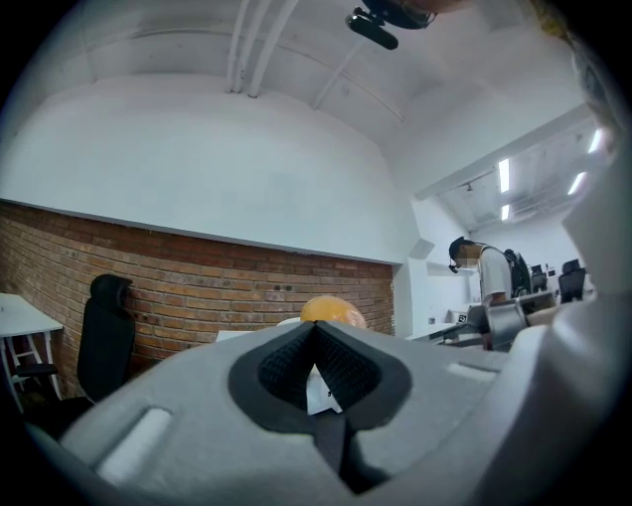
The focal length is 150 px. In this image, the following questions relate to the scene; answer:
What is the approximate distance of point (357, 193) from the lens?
1.223 metres

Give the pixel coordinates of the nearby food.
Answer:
(332, 308)

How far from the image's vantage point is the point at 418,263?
1397mm

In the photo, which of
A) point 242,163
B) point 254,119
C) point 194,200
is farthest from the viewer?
point 254,119

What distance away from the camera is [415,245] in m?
1.257

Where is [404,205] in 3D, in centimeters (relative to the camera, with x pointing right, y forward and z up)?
(92.0, 137.8, 49.2)

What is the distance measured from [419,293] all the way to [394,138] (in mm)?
1997

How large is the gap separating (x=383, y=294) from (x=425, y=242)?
2.204 feet

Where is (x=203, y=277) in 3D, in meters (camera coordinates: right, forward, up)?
(-0.608, 0.695, -0.136)

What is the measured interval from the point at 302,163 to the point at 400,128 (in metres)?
1.678

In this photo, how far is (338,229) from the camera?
103.1cm

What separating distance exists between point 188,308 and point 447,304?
3.519 metres

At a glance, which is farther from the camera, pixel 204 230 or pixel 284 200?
pixel 284 200

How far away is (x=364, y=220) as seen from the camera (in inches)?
46.67

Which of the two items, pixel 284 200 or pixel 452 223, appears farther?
pixel 452 223

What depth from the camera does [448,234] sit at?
231.1cm

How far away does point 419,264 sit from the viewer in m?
1.405

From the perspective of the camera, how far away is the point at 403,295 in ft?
4.293
